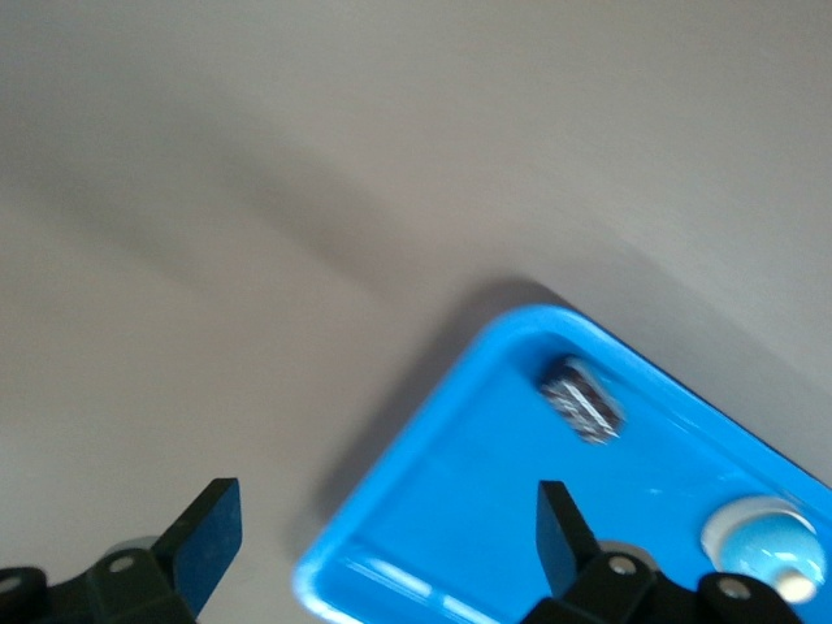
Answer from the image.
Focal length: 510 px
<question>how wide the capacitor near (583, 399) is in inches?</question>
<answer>1.0 inches.</answer>
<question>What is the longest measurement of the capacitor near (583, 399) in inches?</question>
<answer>1.9 inches.</answer>
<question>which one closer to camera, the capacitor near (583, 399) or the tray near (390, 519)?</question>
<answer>The capacitor.</answer>
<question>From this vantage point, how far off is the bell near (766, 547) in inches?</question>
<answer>11.7 inches.</answer>
